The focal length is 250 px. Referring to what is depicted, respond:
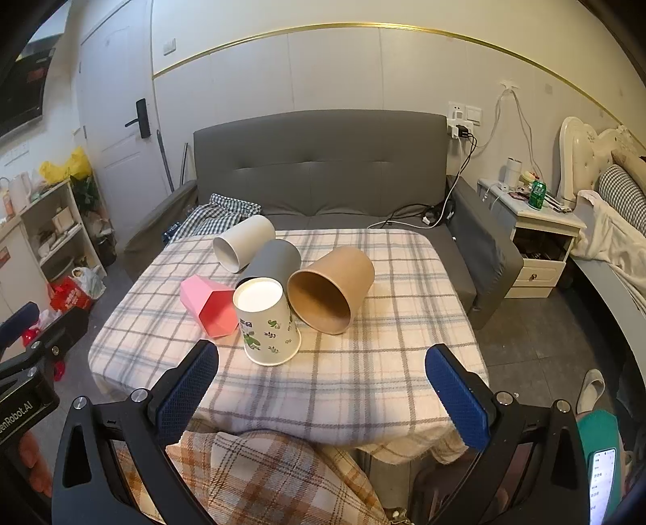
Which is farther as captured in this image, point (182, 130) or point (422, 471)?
point (182, 130)

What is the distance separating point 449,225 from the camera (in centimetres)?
90.4

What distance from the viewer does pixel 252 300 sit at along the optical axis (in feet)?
0.79

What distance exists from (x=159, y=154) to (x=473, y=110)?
1.67m

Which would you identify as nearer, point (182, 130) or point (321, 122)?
point (321, 122)

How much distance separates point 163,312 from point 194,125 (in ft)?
3.71

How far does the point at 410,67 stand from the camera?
739mm

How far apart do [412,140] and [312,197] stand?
0.49 meters

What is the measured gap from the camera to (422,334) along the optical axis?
28.8cm

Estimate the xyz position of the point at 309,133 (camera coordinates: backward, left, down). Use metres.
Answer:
(-0.903, 0.054, -0.562)

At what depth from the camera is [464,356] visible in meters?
0.25

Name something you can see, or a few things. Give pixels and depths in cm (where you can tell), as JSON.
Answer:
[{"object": "grey sofa", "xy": [323, 170], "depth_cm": 96.5}, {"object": "white cup", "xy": [242, 242], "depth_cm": 39.1}, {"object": "bedside cabinet", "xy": [537, 238]}, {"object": "grey cup", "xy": [275, 259], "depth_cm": 32.6}, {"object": "brown paper cup", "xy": [331, 287]}, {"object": "pink faceted cup", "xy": [208, 303], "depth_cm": 27.0}]

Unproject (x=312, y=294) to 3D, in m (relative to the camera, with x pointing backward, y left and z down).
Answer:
(-0.337, 0.014, 0.031)

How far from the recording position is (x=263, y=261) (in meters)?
0.32

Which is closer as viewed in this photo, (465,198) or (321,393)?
(321,393)

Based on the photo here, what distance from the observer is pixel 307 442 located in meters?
0.20

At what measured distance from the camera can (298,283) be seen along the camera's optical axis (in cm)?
30.9

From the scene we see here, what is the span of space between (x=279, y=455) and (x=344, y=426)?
0.233 ft
